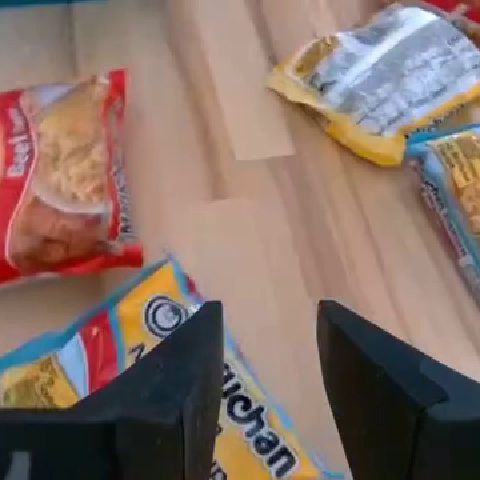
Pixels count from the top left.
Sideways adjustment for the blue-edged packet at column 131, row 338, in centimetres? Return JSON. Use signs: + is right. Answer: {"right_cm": -5.7}
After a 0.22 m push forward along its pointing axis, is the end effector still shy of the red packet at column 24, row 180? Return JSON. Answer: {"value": false}
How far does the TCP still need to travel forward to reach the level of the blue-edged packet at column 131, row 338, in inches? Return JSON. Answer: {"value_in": 2.8}
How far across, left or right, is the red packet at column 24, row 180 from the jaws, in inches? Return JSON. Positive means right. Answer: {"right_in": -4.5}
